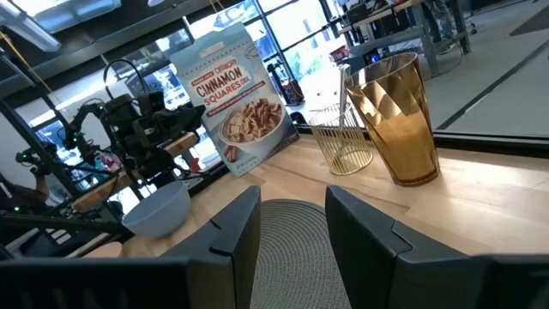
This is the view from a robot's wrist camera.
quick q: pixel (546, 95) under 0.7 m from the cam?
No
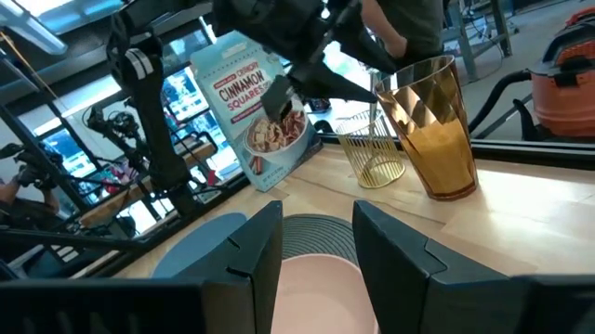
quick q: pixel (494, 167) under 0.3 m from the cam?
No
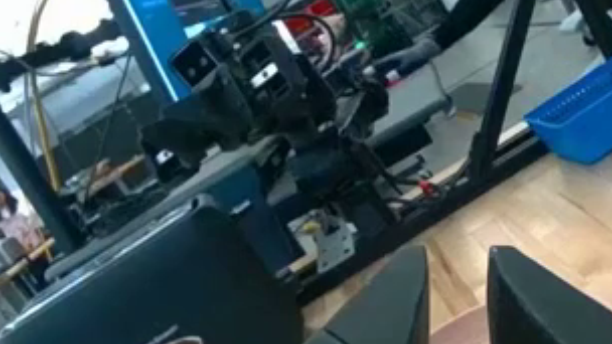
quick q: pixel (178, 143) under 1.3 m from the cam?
Yes
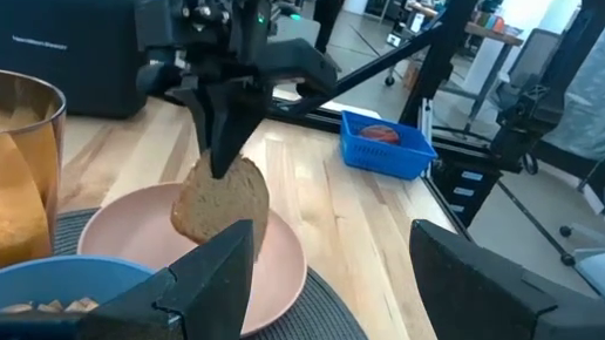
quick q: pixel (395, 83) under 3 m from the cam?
No
